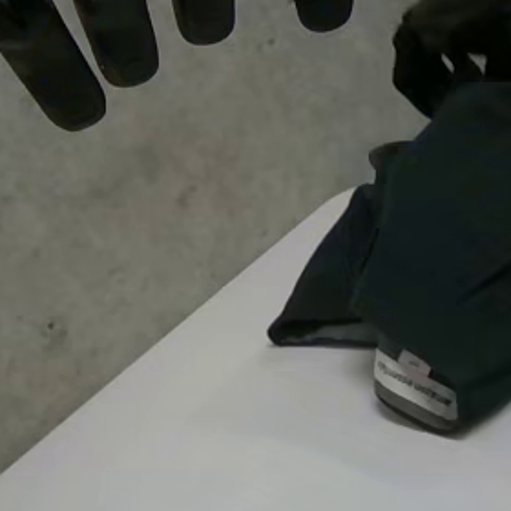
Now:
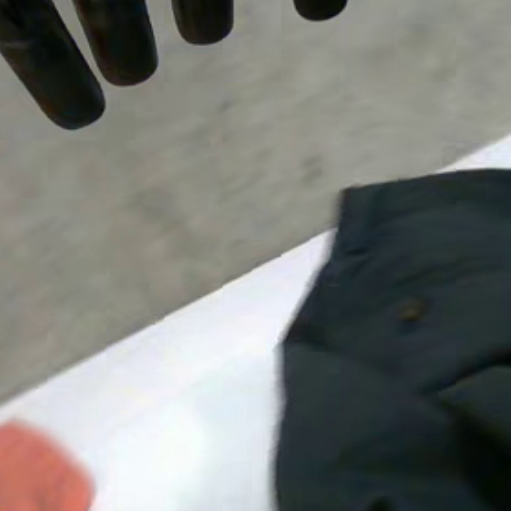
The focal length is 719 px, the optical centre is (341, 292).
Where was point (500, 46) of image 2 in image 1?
[243, 158]
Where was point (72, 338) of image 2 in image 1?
out of view
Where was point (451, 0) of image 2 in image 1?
[179, 120]
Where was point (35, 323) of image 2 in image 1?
out of view
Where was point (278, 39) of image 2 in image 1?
out of view
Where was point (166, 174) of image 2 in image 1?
out of view
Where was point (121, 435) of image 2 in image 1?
out of view
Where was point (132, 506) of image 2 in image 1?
out of view
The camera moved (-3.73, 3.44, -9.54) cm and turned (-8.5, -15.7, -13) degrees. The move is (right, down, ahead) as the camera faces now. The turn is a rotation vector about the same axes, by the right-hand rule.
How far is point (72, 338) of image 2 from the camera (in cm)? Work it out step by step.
In image 1: out of view, so can't triangulate
Depth by eye ~ 68.4 cm
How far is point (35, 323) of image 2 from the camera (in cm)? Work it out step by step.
In image 1: out of view, so can't triangulate
Depth by eye ~ 66.3 cm
